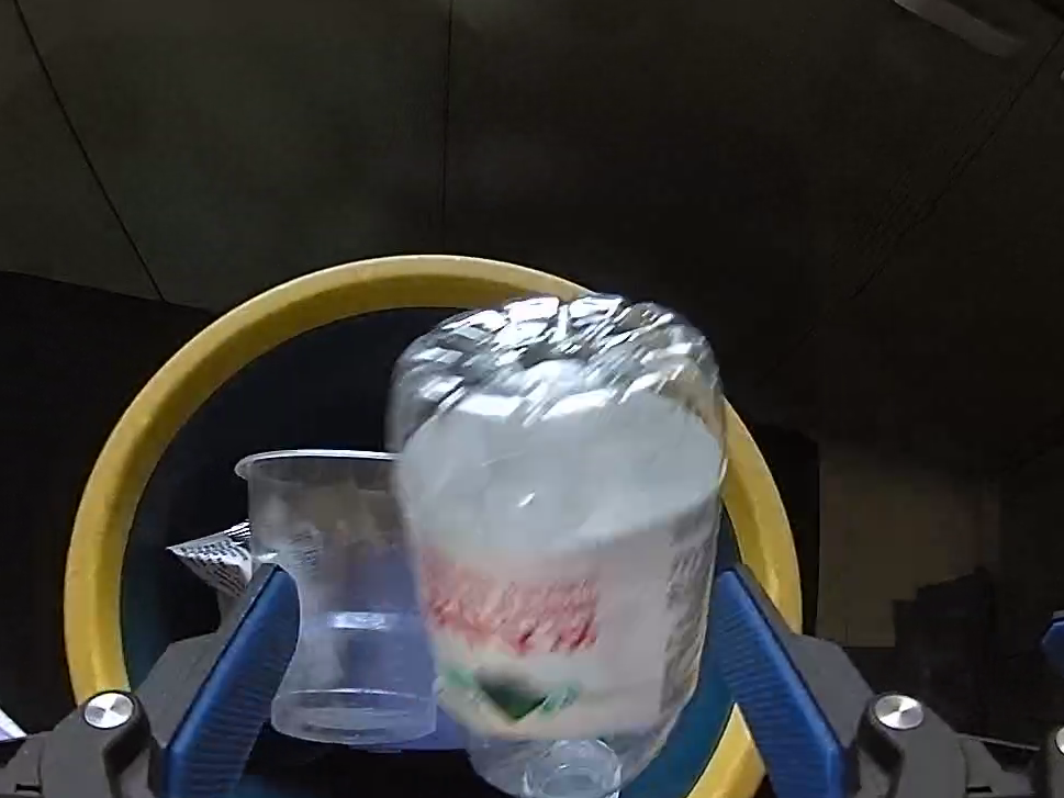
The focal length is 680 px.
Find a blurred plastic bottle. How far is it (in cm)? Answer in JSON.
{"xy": [564, 521], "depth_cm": 10.4}
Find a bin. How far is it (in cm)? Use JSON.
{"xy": [98, 565], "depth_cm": 17.9}
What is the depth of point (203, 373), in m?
0.212
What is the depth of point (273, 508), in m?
0.182
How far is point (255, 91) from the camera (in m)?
0.499
